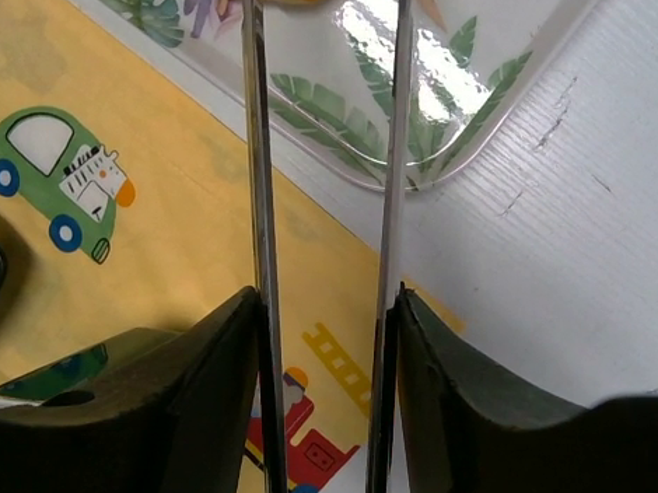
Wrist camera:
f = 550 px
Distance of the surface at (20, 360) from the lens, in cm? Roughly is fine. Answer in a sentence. From the lens, the surface at (20, 360) is about 30 cm away.
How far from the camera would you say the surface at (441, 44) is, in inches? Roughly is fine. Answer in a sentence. Looking through the camera, the surface at (441, 44) is about 9 in away.
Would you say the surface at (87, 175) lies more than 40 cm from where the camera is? no
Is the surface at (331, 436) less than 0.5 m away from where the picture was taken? yes
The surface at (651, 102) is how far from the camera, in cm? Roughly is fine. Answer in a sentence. Looking through the camera, the surface at (651, 102) is about 22 cm away.
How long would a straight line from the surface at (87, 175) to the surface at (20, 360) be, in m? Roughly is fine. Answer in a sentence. The straight-line distance between the surface at (87, 175) and the surface at (20, 360) is 0.11 m.
